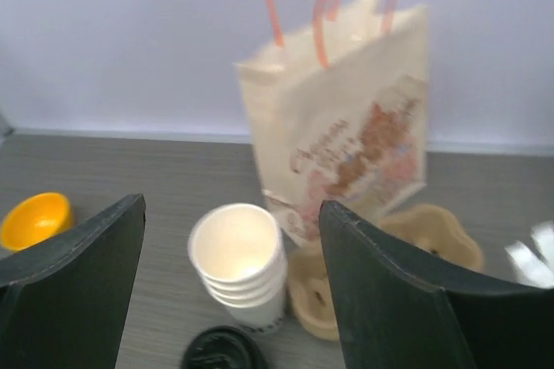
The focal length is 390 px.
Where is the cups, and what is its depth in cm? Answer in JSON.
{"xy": [238, 261], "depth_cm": 42.2}
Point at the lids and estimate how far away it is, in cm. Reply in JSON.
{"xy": [224, 368], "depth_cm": 38.9}
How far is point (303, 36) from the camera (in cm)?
42.5
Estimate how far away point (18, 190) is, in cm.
76.4
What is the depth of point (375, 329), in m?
0.089
